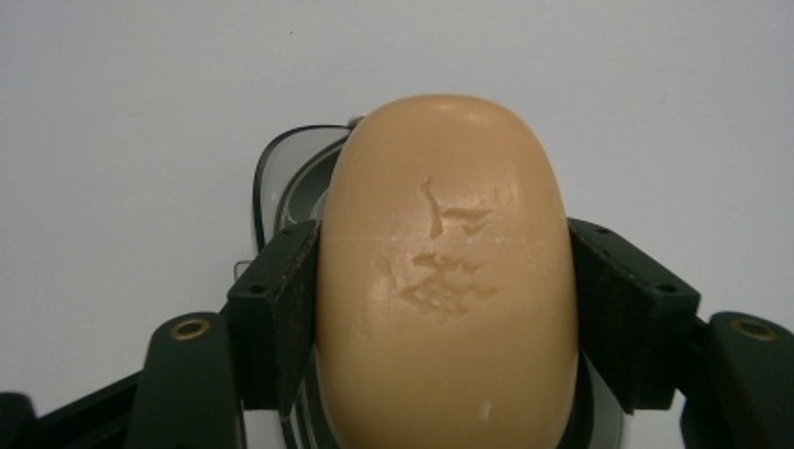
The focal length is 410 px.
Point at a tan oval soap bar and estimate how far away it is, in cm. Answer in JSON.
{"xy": [448, 350], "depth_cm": 7.2}
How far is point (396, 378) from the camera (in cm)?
7.2
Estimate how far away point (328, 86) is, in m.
0.216
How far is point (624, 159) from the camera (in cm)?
19.4
